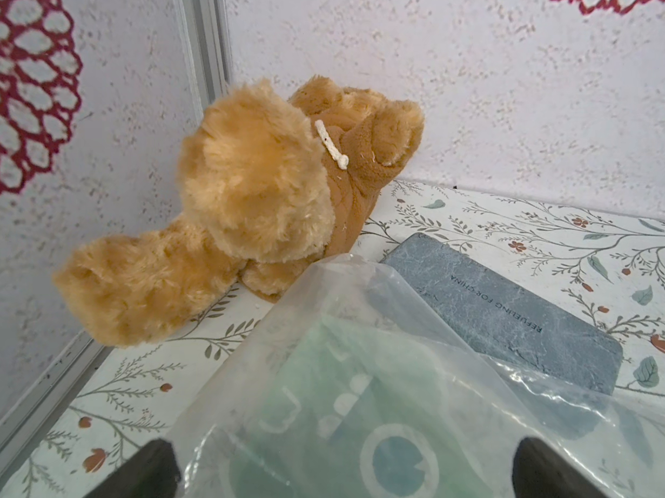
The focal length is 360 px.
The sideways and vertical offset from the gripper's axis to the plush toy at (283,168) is 3 centimetres left and 5 centimetres up.
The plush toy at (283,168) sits 10 centimetres from the gripper's fingertips.
